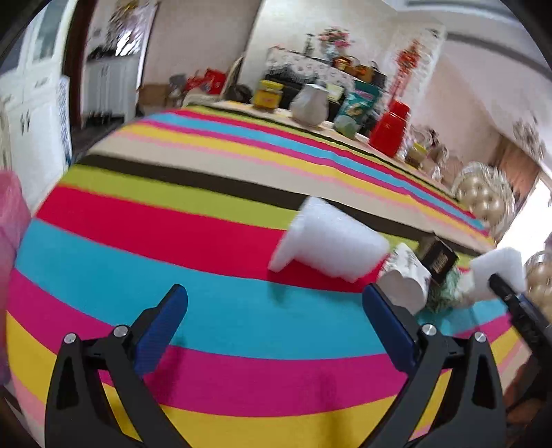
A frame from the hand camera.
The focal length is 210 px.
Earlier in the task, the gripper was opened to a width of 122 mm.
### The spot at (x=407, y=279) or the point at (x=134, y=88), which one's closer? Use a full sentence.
Between the spot at (x=407, y=279) and the point at (x=134, y=88), the nearer to the camera turns out to be the spot at (x=407, y=279).

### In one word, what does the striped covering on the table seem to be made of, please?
Fabric

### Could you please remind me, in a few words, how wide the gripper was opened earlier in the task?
122 mm

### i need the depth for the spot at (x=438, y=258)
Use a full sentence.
Seen from the camera, the spot at (x=438, y=258) lies at a depth of 17.0 cm.

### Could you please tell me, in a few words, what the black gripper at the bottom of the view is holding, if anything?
Nothing

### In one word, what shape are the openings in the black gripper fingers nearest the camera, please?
Triangular

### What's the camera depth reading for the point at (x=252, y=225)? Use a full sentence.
The camera sees the point at (x=252, y=225) at a depth of 21.4 cm.

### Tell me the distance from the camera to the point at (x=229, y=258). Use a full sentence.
The distance between the lens and the point at (x=229, y=258) is 17.6 cm.

